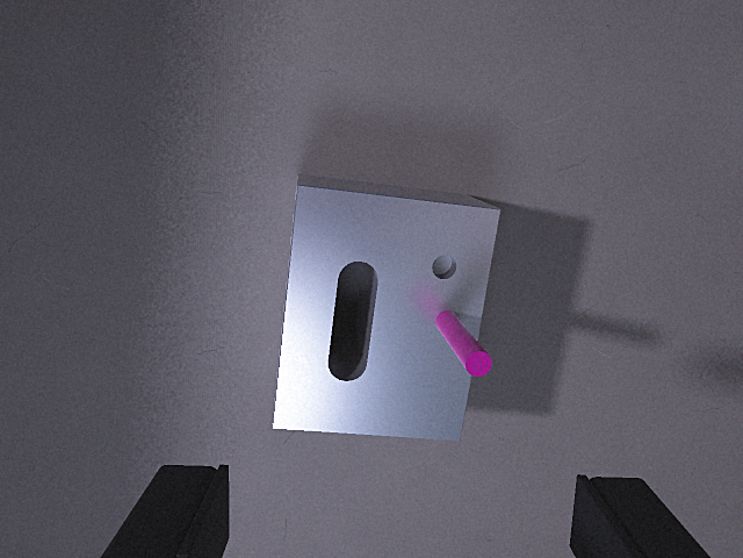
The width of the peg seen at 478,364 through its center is 1.0 cm.
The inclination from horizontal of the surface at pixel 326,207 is 0 deg.
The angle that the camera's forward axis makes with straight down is 15 deg.
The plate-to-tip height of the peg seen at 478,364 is 5.5 cm.
